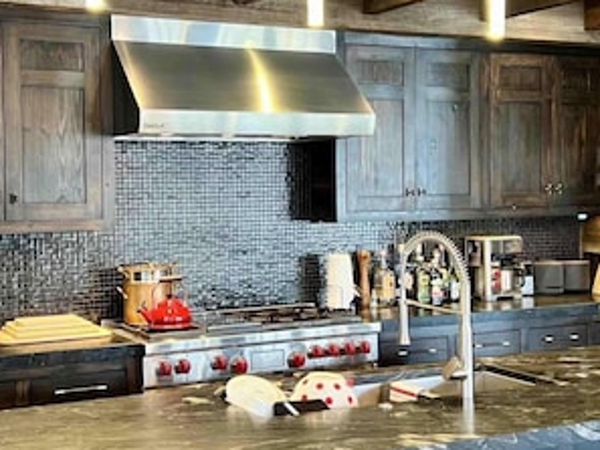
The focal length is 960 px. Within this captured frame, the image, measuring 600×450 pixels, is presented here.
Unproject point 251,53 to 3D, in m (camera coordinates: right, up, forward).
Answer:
(-0.25, 0.88, 4.87)

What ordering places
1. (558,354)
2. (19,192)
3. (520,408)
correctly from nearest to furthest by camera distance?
(520,408) → (558,354) → (19,192)

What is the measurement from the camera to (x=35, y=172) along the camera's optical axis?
14.5 ft

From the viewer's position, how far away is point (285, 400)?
289 centimetres

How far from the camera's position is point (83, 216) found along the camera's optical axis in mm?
4531

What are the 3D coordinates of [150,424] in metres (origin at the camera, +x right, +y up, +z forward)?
(-0.42, -0.56, 2.67)

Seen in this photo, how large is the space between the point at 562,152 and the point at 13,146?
331cm

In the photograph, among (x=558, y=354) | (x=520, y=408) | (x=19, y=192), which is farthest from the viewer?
(x=19, y=192)

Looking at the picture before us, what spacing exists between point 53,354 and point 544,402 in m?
2.16

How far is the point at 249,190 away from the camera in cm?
527

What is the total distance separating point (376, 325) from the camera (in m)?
4.87

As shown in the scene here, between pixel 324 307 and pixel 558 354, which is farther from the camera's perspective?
pixel 324 307

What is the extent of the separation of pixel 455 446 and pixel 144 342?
2.13 metres

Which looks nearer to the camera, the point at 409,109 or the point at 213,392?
the point at 213,392

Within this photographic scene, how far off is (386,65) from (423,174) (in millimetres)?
650

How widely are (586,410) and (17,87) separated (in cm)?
290

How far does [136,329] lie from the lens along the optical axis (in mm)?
4608

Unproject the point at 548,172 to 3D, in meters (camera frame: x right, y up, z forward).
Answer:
(1.51, 0.32, 5.86)

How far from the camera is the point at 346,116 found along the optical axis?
4.82 meters

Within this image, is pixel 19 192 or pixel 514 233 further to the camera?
pixel 514 233

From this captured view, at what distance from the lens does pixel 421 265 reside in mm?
5623

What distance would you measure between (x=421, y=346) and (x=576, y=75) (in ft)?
6.93

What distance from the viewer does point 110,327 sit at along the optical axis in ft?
15.4
